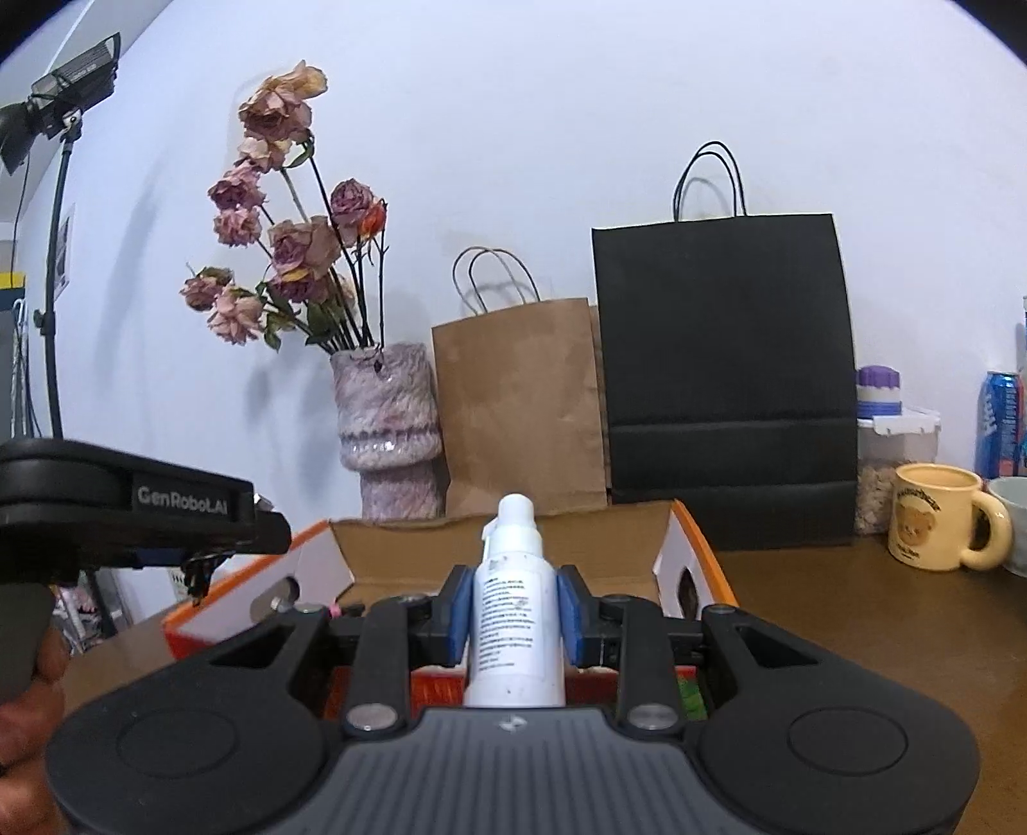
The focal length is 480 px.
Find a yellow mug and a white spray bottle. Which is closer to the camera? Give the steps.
Yellow mug: pixel (925, 503), depth ≈ 30.2 cm
White spray bottle: pixel (515, 616), depth ≈ 11.0 cm
Compare the depths: 11.0 < 30.2
Closer to the camera: white spray bottle
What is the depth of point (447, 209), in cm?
59.2
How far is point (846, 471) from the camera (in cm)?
38.7
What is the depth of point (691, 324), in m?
0.425
